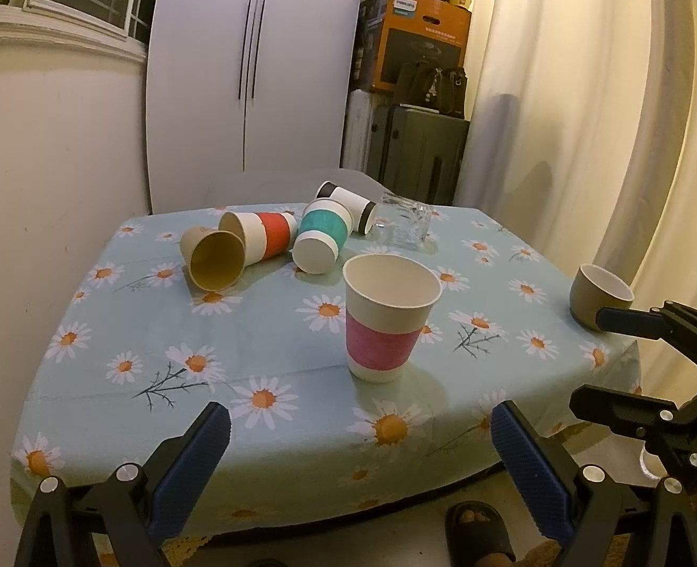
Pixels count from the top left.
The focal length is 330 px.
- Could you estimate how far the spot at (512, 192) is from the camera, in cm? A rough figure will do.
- Approximately 106 centimetres
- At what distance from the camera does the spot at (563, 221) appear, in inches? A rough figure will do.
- Approximately 36 inches
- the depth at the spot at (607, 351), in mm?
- Approximately 332 millimetres
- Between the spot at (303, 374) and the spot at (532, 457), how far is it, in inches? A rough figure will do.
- Approximately 9 inches
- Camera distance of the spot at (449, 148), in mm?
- Approximately 1236 millimetres
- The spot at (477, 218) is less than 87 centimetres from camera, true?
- Yes
